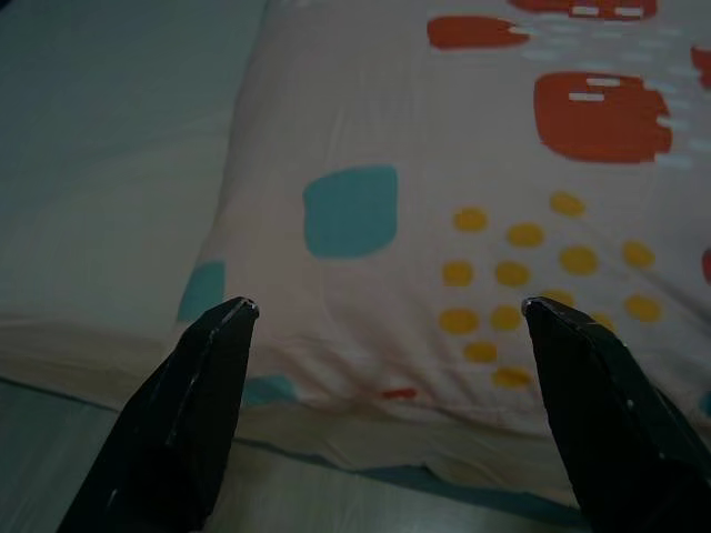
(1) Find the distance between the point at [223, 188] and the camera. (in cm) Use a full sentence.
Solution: The estimated depth of the point at [223, 188] from the camera is 29 centimetres.
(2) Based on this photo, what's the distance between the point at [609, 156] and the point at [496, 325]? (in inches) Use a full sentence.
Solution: In the real scene, the point at [609, 156] and the point at [496, 325] are separated by 4 inches, point to point.
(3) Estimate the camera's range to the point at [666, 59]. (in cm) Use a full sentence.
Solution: From the viewpoint of this photo, the point at [666, 59] is 26 centimetres away.
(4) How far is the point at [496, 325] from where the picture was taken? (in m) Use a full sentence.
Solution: In this image, the depth of the point at [496, 325] is roughly 0.21 metres.
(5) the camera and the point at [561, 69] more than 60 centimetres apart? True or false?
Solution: False
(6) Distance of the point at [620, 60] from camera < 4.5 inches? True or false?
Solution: False
